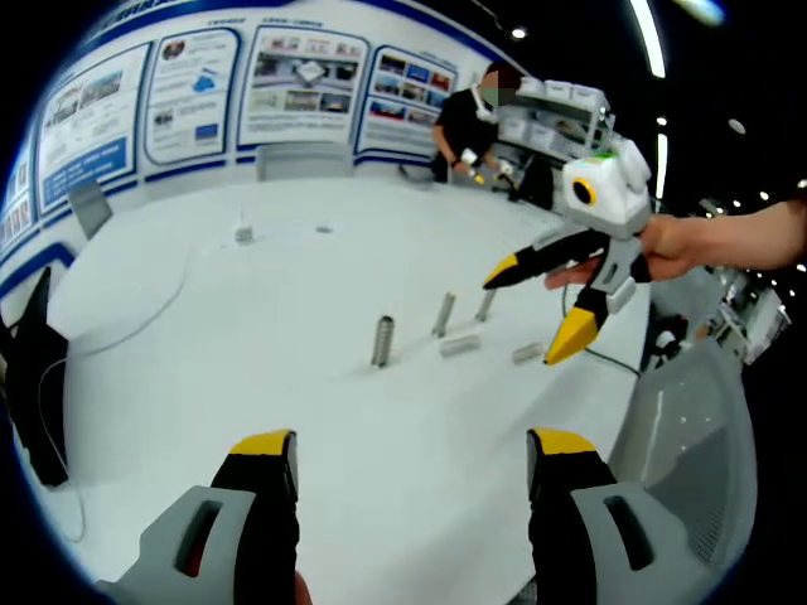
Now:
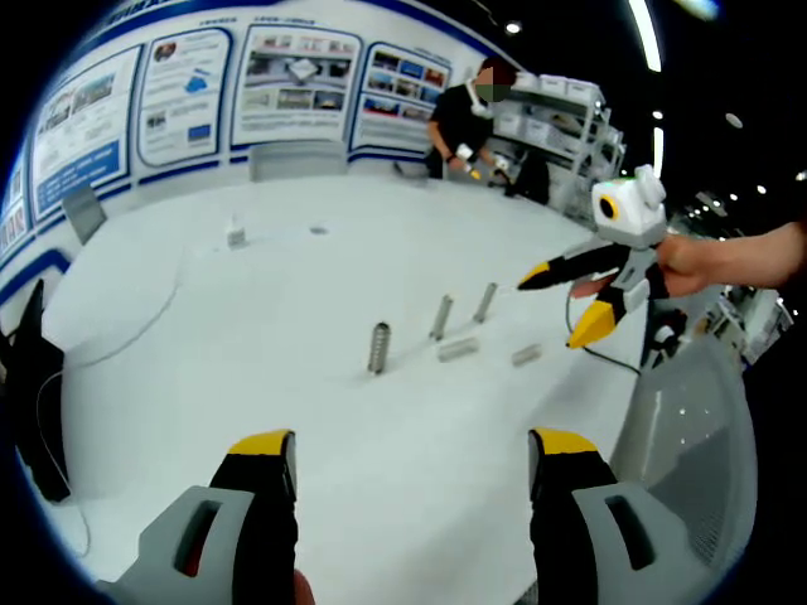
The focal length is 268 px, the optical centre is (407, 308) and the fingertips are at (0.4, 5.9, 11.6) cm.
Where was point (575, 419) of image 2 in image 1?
[574, 418]
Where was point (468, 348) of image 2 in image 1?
[470, 345]
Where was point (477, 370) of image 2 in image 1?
[478, 367]
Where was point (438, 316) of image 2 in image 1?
[440, 313]
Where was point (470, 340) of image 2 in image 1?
[472, 338]
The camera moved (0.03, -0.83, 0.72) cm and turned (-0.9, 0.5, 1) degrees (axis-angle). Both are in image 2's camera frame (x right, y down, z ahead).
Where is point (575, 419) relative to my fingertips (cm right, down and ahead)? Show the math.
In image 1: (574, 418)
Lens distortion: too large to triangulate
Estimated depth ≈ 24.2 cm
Right of the camera ≈ 19.0 cm
Down from the camera ≈ 12.5 cm
Offset = (right, down, depth) − fingertips = (19.0, 12.5, 24.2) − (0.4, 5.9, 11.6) = (18.6, 6.6, 12.6) cm
Between the fingers? no
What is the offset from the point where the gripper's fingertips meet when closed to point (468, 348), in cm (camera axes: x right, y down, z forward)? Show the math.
In image 1: (470, 345)
Lens distortion: small
With the camera's turn undone = (470, 345) rotated by (0.9, -0.5, -1) degrees = (468, 340)
Parallax in y = 340 − 348 = -8 px, too small to triangulate
Estimated depth ≈ 29.8 cm
Right of the camera = (x − centre x) × depth / focal length = (468 − 407) × 29.8 / 268 = 6.8 cm
Down from the camera = (y − centre y) × depth / focal length = (348 − 308) × 29.8 / 268 = 4.4 cm
Offset = (right, down, depth) − fingertips = (6.8, 4.4, 29.8) − (0.4, 5.9, 11.6) = (6.4, -1.5, 18.2) cm
Between the fingers? no
